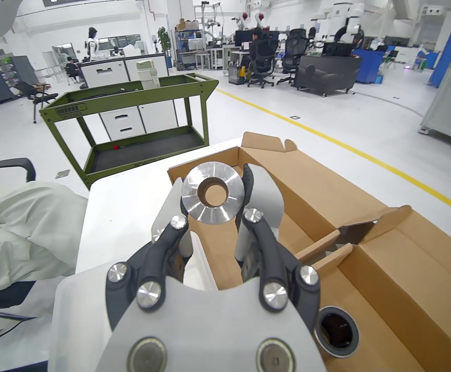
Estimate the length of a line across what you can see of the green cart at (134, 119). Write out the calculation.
Physical size ≈ 69.4 cm
Edge pixels: (60, 147), (212, 91)
Apparent size = √((212 - 60)² + (147 - 91)²) = 162 px
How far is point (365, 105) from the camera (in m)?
2.729
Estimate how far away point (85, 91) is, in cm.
85.4
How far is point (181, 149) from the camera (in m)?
1.000
